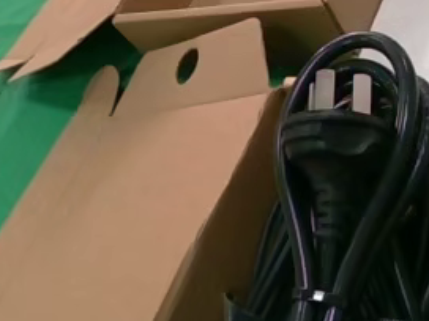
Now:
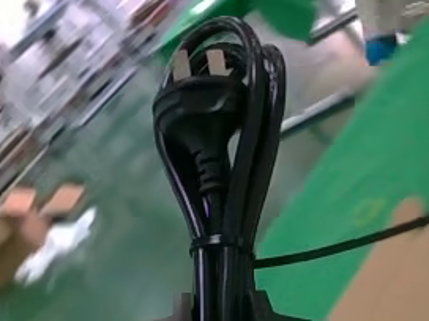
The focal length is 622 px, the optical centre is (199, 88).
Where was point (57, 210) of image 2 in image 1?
out of view
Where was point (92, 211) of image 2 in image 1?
out of view
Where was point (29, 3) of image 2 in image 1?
out of view
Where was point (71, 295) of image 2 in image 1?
out of view
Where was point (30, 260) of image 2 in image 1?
out of view
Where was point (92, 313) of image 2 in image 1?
out of view
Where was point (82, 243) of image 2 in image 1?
out of view
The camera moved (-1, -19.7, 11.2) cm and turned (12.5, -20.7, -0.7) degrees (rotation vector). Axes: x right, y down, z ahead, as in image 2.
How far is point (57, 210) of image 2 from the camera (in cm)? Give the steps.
Same point in image 1: out of view, so can't triangulate
Depth by eye ~ 468.4 cm
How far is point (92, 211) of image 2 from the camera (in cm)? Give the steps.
Same point in image 1: out of view, so can't triangulate
Depth by eye ~ 427.3 cm
